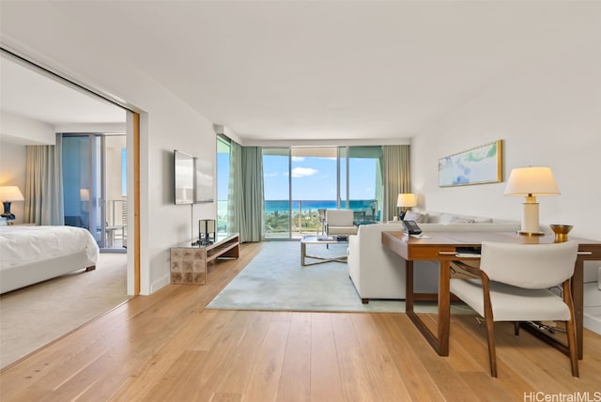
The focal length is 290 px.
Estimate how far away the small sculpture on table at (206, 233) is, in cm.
399.8
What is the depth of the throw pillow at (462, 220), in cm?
383.8
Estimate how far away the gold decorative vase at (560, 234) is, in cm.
214.5
